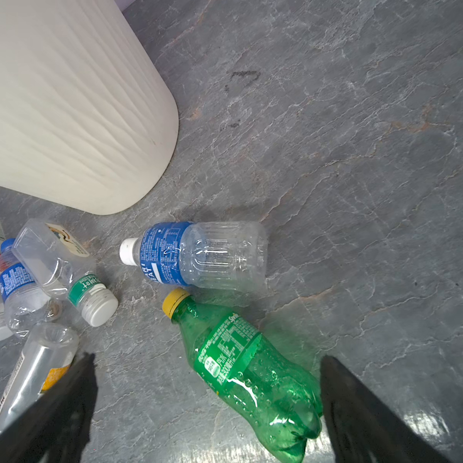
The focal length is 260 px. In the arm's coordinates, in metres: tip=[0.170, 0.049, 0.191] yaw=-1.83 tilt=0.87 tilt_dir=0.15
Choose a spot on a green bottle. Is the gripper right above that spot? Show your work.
Green bottle: pixel (261, 383)
Where the gripper would land: (282, 333)
Gap right in the picture ≈ -0.010 m
Gap up in the picture ≈ -0.031 m
Picture right, in the arm's axes = (cos(yaw), sin(yaw)) = (cos(-1.83), sin(-1.83)) = (-0.256, -0.967)
Picture up, in the arm's axes = (-sin(yaw), cos(yaw)) = (0.967, -0.256)
Move = gap right × picture right + gap up × picture up = -0.010 × (-0.256, -0.967) + (-0.031) × (0.967, -0.256) = (-0.027, 0.018) m
Goal = tip + move = (0.170, 0.049) + (-0.027, 0.018) = (0.143, 0.067) m
Distance to move = √((-0.027)² + 0.018²) = 0.032 m
Lined up (within 0.02 m)? 0.032 ≥ 0.02, so no
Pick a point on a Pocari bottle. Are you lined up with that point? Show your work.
Pocari bottle: pixel (207, 254)
Where the gripper would land: (282, 333)
Gap right in the picture ≈ -0.052 m
Gap up in the picture ≈ 0.066 m
Picture right, in the arm's axes = (cos(yaw), sin(yaw)) = (cos(-1.83), sin(-1.83)) = (-0.256, -0.967)
Picture up, in the arm's axes = (-sin(yaw), cos(yaw)) = (0.967, -0.256)
Move = gap right × picture right + gap up × picture up = -0.052 × (-0.256, -0.967) + 0.066 × (0.967, -0.256) = (0.077, 0.033) m
Goal = tip + move = (0.170, 0.049) + (0.077, 0.033) = (0.247, 0.082) m
Distance to move = √(0.077² + 0.033²) = 0.084 m
Lined up (within 0.02 m)? 0.084 ≥ 0.02, so no
